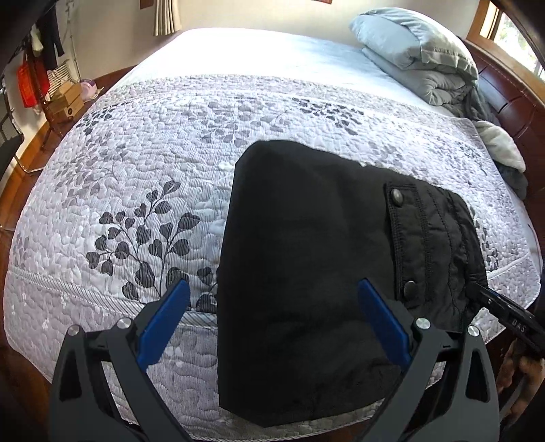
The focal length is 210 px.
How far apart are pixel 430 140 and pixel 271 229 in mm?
576

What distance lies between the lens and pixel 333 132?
36.6cm

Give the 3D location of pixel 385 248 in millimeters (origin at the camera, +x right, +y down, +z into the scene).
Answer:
(103, 23, 174)

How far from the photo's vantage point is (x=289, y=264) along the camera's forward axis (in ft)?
0.512

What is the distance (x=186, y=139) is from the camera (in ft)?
0.999

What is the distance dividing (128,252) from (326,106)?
0.482 meters

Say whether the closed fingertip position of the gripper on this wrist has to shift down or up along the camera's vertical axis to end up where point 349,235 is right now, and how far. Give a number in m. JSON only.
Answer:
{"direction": "up", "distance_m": 0.025}

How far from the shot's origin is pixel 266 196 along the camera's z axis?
0.582 feet

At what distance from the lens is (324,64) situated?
2.089 ft

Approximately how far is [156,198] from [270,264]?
0.186m

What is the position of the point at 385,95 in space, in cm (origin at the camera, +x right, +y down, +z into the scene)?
(39.5, -45.9, 56.2)

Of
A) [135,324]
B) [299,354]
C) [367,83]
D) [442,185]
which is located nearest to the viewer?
[135,324]

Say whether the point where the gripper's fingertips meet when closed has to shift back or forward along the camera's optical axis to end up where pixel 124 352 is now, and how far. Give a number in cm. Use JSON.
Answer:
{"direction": "back", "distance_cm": 8.4}

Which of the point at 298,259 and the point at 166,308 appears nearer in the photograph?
the point at 166,308

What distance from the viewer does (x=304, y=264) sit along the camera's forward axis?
0.157 metres

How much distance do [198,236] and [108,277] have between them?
126 mm

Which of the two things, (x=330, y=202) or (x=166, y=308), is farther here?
(x=330, y=202)

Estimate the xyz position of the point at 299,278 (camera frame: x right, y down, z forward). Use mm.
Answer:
(19, 41, 152)

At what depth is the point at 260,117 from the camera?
1.186 feet

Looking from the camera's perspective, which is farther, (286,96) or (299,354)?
(286,96)

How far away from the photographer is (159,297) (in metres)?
0.187

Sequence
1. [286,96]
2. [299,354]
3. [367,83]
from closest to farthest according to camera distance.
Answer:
[299,354] → [286,96] → [367,83]

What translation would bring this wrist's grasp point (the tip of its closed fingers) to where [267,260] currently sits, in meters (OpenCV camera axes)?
(-0.005, -0.007, 0.026)

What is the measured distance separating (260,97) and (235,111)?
3.50 inches

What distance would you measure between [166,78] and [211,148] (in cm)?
42.2

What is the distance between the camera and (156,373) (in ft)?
0.479

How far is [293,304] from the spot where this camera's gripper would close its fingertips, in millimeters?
30
